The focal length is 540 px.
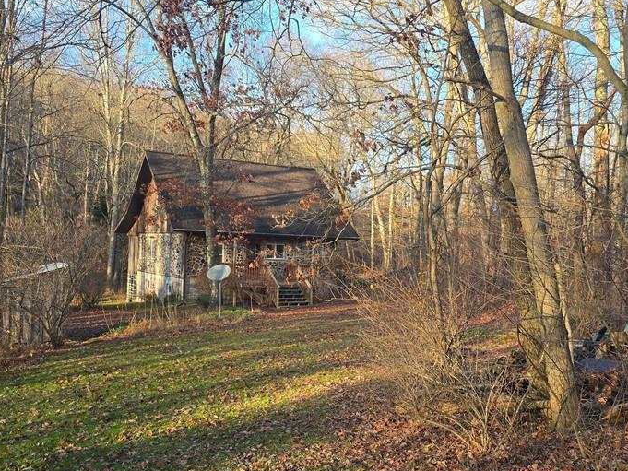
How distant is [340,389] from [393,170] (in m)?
4.21

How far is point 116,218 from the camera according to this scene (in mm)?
29096

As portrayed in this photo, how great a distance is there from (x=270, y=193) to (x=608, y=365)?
61.7 feet

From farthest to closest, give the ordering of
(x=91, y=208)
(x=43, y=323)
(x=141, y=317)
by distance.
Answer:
(x=91, y=208) → (x=141, y=317) → (x=43, y=323)

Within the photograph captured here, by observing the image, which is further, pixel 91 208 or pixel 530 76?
pixel 91 208

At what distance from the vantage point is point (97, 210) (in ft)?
97.5

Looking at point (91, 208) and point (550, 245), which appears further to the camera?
point (91, 208)

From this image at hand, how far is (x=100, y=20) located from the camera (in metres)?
4.61

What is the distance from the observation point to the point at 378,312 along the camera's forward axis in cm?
753

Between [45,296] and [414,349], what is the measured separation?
33.0ft

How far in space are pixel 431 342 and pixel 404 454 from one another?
1.40m

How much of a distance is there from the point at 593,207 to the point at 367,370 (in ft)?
19.5

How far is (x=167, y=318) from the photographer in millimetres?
16602

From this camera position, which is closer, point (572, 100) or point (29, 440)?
point (29, 440)

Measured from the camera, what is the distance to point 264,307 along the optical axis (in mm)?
20967

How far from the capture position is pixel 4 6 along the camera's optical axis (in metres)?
14.3

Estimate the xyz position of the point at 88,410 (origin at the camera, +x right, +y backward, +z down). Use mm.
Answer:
(-3522, -8176, 2744)

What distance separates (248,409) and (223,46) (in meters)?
15.3

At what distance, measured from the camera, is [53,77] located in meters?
26.4

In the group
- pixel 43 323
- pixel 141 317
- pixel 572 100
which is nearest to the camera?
pixel 572 100

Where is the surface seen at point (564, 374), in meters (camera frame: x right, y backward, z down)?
(2.68, -5.85, 1.50)

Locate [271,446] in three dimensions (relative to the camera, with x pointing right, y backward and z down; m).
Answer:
(-0.53, -6.60, 2.64)

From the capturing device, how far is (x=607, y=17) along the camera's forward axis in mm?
13409
